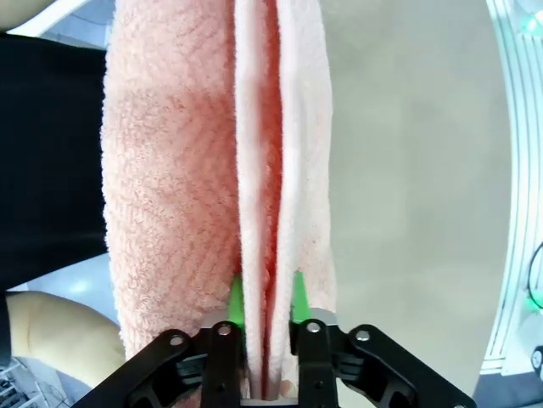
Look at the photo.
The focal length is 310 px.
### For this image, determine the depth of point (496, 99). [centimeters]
Its depth is about 39.0 cm.

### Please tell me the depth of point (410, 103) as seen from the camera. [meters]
Depth: 0.441 m.

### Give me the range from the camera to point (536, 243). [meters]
Approximately 0.507 m.

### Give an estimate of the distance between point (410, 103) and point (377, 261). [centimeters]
Around 26.7 cm, point to point.

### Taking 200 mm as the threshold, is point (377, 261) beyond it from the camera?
yes

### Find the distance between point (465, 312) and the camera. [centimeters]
Point (465, 312) sits about 45.3 cm away.

